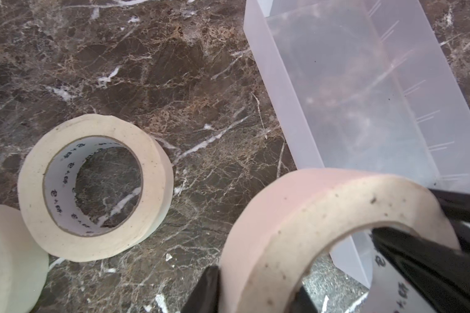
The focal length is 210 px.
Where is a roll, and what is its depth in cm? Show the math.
Position in the image: (63, 230)
Endpoints: (61, 124), (127, 248)
Size in pixels = √((127 - 61)² + (248 - 124)²) = 140 px
True size ≈ 11.5 cm
Distance from the camera = focal length · true size / size in pixels = 210 · 11.5 / 140 = 17.2 cm
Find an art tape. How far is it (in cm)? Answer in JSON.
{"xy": [315, 206], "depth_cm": 6.7}
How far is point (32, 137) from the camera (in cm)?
20.8
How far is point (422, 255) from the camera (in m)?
0.076
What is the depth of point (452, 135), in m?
0.228
